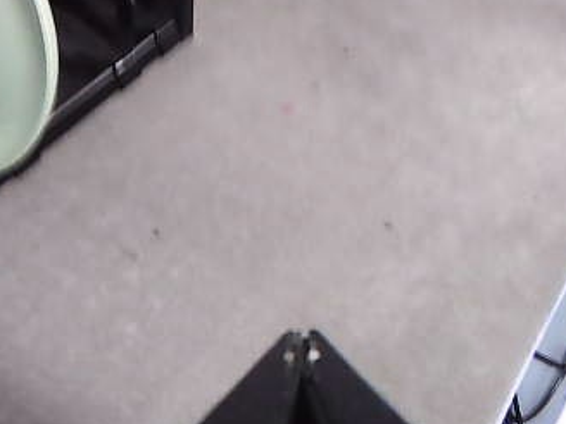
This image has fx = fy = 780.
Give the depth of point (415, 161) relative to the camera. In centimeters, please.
Approx. 61.4 cm
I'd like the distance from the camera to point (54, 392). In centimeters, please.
Approx. 47.4 cm
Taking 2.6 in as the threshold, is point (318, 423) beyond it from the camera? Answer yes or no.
Yes
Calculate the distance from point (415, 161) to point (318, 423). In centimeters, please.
Approx. 52.6 cm
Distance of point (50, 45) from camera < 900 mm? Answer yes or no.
Yes
